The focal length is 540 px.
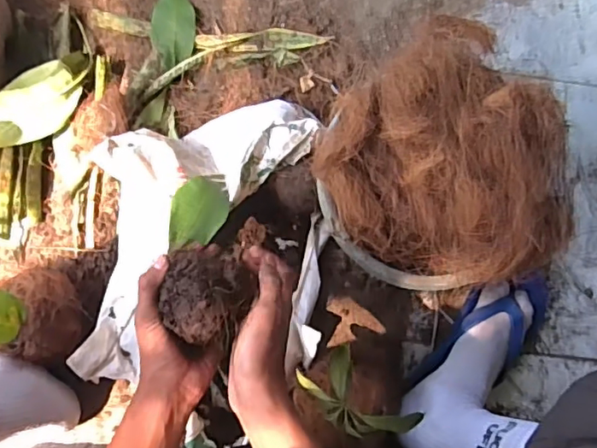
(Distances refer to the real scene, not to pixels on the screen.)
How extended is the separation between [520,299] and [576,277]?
123mm

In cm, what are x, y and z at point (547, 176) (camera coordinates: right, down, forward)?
(23.1, -4.4, 50.6)

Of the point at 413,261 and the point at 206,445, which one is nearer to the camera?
the point at 413,261

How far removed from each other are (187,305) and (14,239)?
37.1 cm

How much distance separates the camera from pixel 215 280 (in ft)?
1.606

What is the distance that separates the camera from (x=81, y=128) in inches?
28.03

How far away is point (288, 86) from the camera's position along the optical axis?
757mm

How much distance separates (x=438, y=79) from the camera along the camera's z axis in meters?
0.530

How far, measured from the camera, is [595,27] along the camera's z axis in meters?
0.800

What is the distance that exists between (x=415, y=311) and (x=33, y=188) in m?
0.533

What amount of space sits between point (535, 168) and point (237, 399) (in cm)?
33.6

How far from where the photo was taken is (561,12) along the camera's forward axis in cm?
80.4

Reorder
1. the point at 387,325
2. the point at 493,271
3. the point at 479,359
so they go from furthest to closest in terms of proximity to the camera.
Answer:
1. the point at 387,325
2. the point at 479,359
3. the point at 493,271

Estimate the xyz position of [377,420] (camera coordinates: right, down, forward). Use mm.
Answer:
(82, 205, 570)

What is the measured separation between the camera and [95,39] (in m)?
0.754

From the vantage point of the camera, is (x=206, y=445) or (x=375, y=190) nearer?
(x=375, y=190)

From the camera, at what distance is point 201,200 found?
608 millimetres

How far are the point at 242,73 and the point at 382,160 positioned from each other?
0.943 feet

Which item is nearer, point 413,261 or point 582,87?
point 413,261

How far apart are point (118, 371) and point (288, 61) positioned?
46.3 centimetres

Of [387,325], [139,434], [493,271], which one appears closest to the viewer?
[139,434]

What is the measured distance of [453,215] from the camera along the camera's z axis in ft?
1.799

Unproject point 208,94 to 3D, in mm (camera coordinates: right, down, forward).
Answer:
(-125, -181, 761)
